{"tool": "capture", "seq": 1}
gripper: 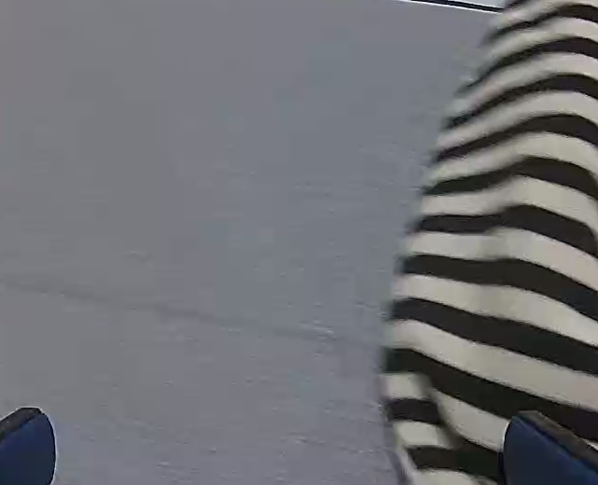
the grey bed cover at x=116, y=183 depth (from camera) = 26.1 cm
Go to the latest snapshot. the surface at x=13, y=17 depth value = 33.6 cm
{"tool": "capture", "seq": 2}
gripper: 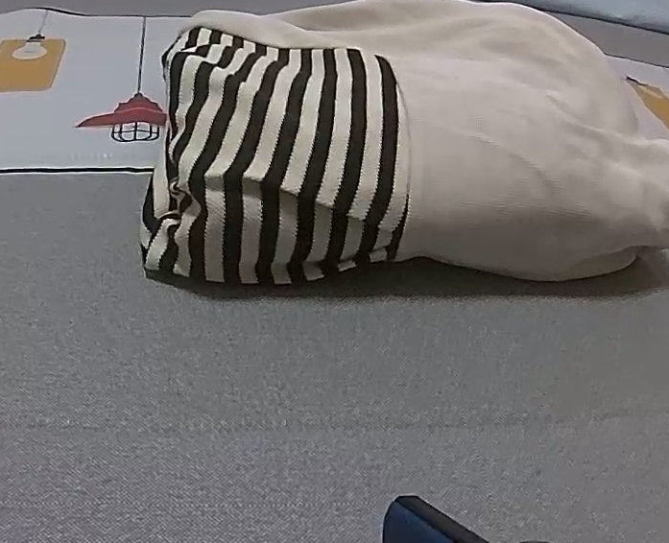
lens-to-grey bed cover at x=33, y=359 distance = 29.3 cm
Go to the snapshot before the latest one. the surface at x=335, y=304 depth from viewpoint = 22.8 cm
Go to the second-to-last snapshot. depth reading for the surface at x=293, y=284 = 23.3 cm
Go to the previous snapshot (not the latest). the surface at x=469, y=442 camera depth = 17.7 cm
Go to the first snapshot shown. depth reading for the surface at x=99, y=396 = 20.5 cm
